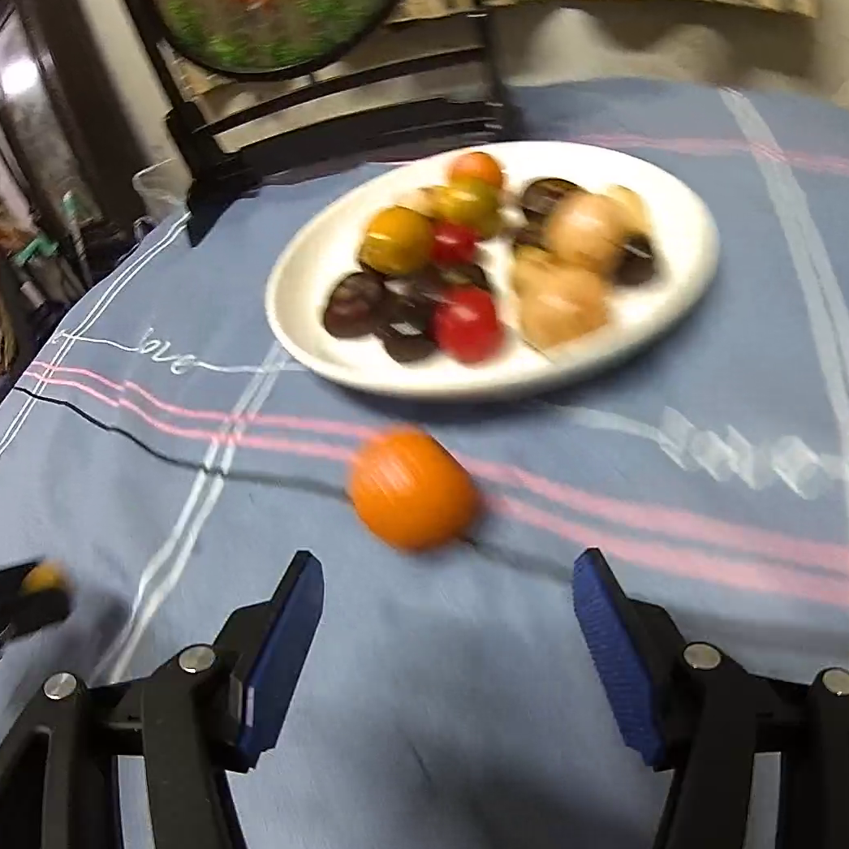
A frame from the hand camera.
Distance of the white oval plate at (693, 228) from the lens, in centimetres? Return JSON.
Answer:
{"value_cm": 22.4}
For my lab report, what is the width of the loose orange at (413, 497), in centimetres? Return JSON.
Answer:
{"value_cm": 4.8}
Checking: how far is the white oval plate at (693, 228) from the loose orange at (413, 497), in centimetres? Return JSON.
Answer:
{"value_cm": 19.9}
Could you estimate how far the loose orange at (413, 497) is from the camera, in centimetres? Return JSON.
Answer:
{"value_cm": 16.5}
